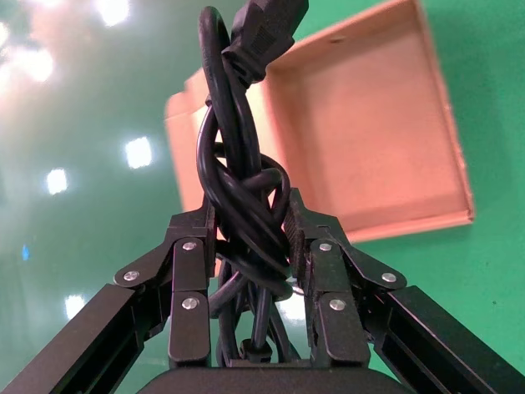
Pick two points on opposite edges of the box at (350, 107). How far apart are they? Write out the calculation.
Actual span ≈ 23.3 cm
Edges: (329, 27), (384, 236)
Span in the image = √((384 − 329)² + (236 − 27)²) = 216 px
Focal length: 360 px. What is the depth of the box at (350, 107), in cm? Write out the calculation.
Depth = focal length × actual span / span in the image = 360 × 23.3 / 216 = 38.8 cm
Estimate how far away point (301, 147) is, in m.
0.446
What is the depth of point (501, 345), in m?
0.374
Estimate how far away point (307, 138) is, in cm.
44.3
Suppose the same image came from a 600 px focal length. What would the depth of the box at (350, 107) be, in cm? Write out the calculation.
Depth = focal length × actual span / span in the image = 600 × 23.3 / 216 = 64.7 cm
